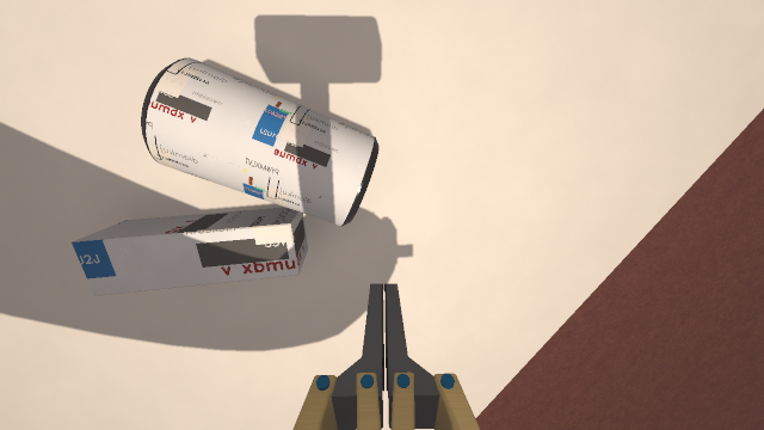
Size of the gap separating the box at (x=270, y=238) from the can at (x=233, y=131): 0.7 cm
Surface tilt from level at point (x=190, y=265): 0°
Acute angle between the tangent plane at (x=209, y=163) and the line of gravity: 62°
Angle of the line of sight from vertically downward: 18°
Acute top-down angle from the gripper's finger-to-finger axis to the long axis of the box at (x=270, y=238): 2°
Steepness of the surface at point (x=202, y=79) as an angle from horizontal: 50°
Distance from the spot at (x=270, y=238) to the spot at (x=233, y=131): 7.1 cm
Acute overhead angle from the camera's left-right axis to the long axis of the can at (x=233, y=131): 23°
